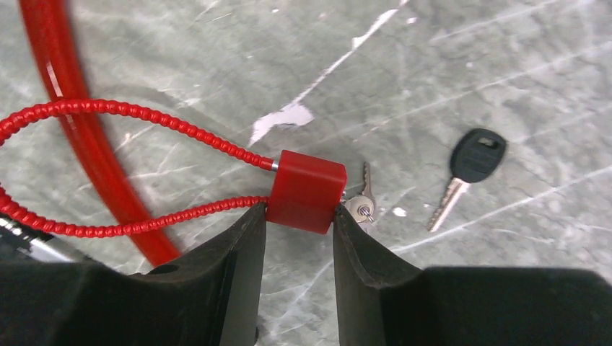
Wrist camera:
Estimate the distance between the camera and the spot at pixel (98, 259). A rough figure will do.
16 centimeters
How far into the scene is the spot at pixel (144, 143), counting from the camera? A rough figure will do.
14 centimeters
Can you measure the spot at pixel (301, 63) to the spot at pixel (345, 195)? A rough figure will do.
7 centimeters
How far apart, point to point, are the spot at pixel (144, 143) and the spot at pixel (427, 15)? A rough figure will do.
14 centimeters
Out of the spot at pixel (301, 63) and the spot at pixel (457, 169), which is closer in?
the spot at pixel (301, 63)
